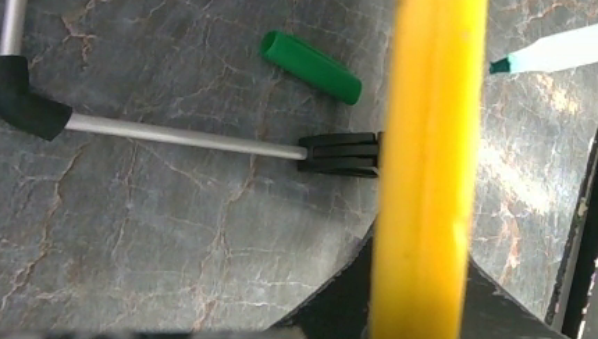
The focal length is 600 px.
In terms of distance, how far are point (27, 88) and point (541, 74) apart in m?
0.259

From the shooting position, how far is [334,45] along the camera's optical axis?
24.4 centimetres

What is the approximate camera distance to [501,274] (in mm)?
300

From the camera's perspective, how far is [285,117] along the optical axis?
0.755 feet

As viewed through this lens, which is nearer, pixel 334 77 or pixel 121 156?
pixel 121 156

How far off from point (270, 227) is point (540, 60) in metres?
0.127

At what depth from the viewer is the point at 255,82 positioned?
224 millimetres

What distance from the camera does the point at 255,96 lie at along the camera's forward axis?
223 millimetres

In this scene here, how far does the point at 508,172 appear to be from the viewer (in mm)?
306

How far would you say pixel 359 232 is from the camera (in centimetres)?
25.0

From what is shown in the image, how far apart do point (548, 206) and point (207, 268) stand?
0.206 meters

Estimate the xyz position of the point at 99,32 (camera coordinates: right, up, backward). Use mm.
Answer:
(-58, 41, -195)

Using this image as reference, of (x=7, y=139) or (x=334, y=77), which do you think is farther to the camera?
(x=334, y=77)

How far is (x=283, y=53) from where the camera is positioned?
0.726 feet

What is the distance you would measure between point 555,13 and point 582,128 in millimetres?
74

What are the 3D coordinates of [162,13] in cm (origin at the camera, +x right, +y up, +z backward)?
(-4.3, 5.1, -20.6)

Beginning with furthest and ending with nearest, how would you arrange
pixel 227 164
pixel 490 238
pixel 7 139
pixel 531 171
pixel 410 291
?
pixel 531 171 > pixel 490 238 > pixel 227 164 > pixel 7 139 > pixel 410 291

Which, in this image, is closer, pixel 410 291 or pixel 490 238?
pixel 410 291

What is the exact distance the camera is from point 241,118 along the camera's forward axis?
0.221 m

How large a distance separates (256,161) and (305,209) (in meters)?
0.027

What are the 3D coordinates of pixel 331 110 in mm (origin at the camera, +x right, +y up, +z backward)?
(14, 24, -242)

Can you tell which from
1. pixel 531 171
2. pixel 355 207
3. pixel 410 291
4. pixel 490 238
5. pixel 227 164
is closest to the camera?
pixel 410 291

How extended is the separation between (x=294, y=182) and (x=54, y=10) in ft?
0.312
